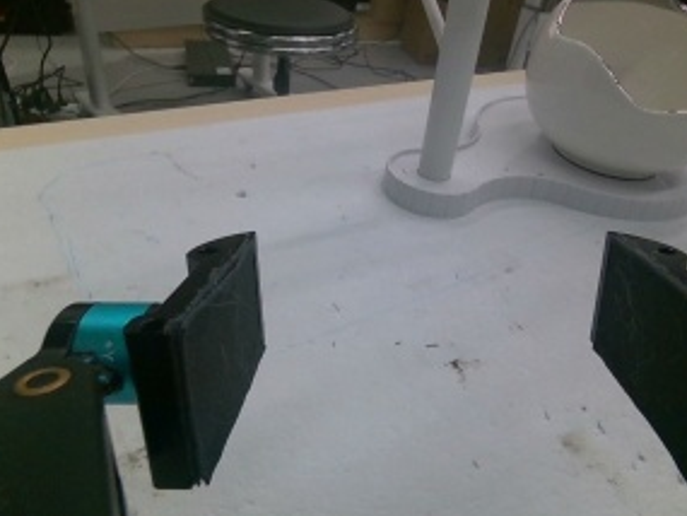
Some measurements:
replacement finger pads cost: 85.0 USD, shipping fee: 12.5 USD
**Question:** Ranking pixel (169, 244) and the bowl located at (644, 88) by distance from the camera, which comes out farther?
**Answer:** It would be the bowl located at (644, 88).

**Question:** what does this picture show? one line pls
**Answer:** A wrist-camera view of an open black gripper above a marked-up white table, with a white stand and a white rounded vessel toward the back.

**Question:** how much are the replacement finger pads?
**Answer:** 85.0 USD

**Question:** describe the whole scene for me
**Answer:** Two dark gripper jaws are open over a scuffed white tabletop with nothing between them. Toward the back of the table is a white post on a curvy base, next to a white bowl-like container with a wavy rim. Behind the table there's a round stool and a bunch of cables on the floor.

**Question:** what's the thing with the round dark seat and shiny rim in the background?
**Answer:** It's a stool.

